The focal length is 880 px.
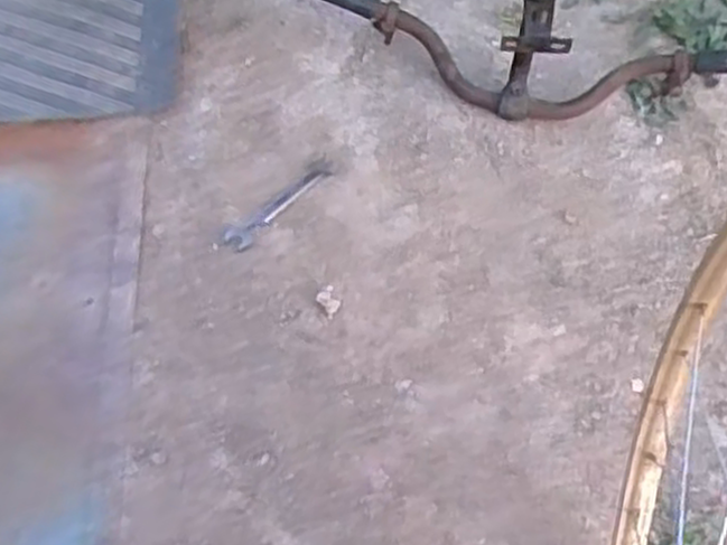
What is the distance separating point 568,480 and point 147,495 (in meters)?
0.37

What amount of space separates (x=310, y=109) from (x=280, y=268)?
19.6 cm

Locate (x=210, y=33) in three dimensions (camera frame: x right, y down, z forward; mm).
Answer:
(-175, -273, 1002)

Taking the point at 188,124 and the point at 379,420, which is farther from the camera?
the point at 188,124

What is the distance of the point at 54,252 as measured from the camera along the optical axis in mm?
859

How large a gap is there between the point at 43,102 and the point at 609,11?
0.66m

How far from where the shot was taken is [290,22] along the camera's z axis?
1.02 m

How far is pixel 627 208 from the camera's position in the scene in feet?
3.12

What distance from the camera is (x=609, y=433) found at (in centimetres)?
81.9

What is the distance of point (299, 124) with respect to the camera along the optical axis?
3.138ft

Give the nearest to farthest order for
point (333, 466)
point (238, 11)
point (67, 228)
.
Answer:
point (333, 466), point (67, 228), point (238, 11)

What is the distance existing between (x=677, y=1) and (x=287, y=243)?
22.60 inches

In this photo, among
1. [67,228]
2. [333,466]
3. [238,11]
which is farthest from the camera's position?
[238,11]

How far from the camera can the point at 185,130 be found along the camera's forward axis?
0.95 m

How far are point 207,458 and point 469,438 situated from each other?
239 mm

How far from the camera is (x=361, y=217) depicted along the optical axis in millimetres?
911

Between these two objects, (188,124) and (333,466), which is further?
(188,124)

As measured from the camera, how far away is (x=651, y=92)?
100.5cm

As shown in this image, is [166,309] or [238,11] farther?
[238,11]

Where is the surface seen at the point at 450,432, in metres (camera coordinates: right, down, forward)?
(0.080, 0.147, 0.809)

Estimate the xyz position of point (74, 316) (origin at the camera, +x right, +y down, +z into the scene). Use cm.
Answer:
(-27.6, 4.2, 83.3)

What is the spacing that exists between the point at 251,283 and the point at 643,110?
483 mm

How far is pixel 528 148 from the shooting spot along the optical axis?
3.197 feet
